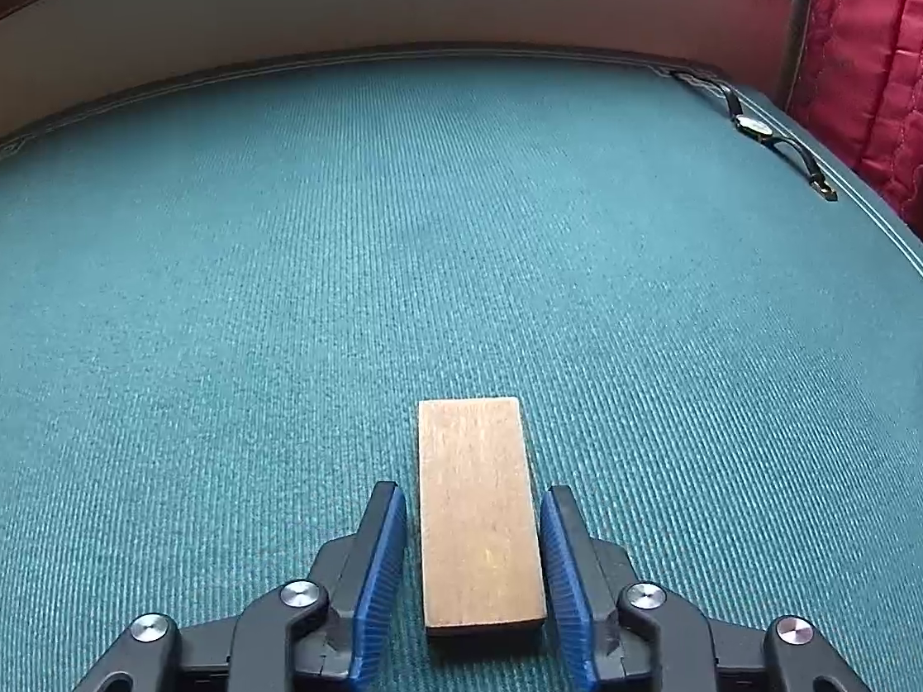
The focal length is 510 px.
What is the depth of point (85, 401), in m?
0.14
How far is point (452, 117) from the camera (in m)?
0.27
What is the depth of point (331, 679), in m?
0.07
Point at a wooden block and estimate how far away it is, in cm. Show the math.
Location: (475, 490)
Opposite edges: (420, 519), (534, 511)
Size in the image = √((534 − 420)² + (519 − 511)²) = 114 px
True size ≈ 2.6 cm
Distance from the camera = focal length × true size / size in the image = 510 × 2.6 / 114 = 11.6 cm
